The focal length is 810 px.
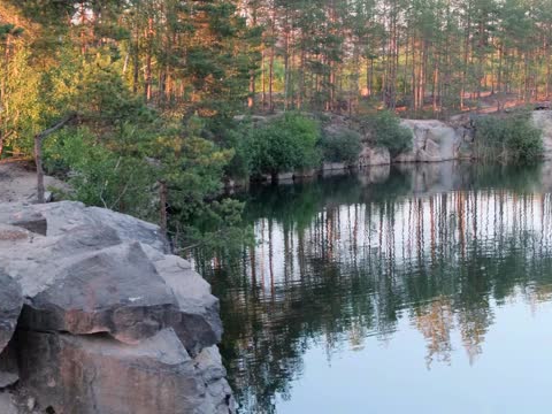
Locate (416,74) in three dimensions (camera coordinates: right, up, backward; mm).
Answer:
(13199, 12456, -76184)

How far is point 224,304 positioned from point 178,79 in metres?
24.6

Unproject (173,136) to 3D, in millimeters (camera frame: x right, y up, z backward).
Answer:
(-2680, 1841, -20936)

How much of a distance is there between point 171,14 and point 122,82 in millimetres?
20316

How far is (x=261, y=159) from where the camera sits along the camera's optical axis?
1956 inches

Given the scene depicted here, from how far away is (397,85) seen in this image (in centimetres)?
7901

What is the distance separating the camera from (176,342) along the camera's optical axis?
11.6 metres

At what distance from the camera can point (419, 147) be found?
67.7 metres

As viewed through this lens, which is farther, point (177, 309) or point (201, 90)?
point (201, 90)

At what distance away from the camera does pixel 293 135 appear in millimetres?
50224

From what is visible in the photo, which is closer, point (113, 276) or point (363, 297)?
point (113, 276)

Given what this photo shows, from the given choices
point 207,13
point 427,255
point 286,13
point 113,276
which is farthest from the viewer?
point 286,13

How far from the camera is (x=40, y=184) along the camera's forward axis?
66.3 feet

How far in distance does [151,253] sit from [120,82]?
312 inches

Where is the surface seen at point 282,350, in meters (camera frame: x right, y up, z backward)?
(0.14, -3.25, -18.33)

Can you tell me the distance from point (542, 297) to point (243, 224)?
13.8 metres

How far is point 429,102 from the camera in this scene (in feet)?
255

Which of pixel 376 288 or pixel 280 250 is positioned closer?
pixel 376 288

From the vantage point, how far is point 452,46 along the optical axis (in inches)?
2838

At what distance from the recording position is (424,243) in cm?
3170

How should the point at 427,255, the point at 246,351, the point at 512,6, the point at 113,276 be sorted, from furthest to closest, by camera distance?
1. the point at 512,6
2. the point at 427,255
3. the point at 246,351
4. the point at 113,276

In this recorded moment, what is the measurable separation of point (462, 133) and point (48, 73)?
165 ft

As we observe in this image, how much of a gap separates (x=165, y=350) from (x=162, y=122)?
38.0 feet
